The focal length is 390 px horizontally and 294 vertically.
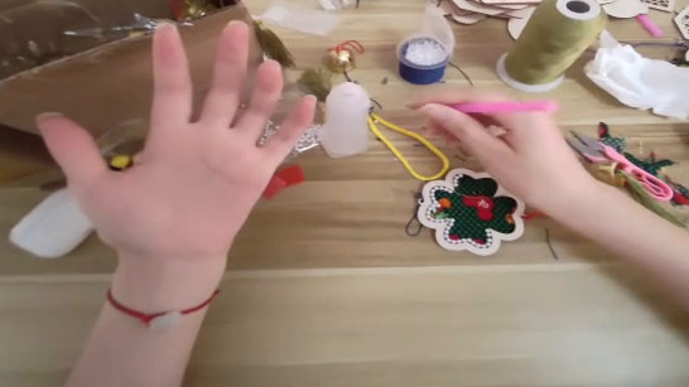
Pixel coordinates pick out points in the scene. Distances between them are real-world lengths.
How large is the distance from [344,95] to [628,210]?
0.19 metres

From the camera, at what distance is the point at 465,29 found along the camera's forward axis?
0.34 m

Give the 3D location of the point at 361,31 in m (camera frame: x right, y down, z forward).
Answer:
(0.013, -0.213, 0.359)

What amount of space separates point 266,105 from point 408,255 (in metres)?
0.18

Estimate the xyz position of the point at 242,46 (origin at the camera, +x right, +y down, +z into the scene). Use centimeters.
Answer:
(-5.2, -9.6, 18.5)

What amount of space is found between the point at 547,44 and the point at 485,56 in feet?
0.30

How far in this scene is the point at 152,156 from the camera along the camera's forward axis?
8.93 inches

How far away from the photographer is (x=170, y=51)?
0.609 ft

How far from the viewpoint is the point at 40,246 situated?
33.8cm

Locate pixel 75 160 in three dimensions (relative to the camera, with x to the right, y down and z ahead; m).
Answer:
(-0.139, -0.026, 0.226)

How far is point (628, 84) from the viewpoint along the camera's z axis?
29.9cm

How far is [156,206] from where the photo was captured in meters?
0.23

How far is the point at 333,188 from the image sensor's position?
33.3 centimetres

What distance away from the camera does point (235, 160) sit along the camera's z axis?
0.23m

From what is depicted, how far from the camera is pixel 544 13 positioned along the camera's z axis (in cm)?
23.0

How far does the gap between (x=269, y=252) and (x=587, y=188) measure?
227mm

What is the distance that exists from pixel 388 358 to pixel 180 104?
0.24m
